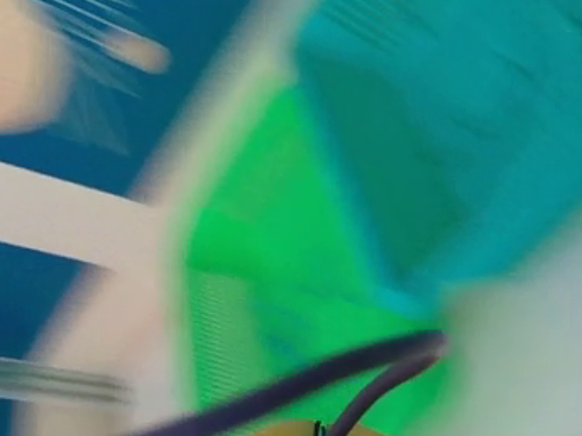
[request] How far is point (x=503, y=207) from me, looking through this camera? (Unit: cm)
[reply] 35.0 centimetres.
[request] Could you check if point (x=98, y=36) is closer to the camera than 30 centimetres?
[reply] No.
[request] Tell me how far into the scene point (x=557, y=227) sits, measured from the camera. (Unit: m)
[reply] 0.409 metres.
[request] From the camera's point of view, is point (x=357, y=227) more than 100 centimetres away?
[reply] No.
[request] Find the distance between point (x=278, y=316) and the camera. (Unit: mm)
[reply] 702 millimetres.
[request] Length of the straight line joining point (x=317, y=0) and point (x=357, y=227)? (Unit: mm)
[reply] 252 millimetres.
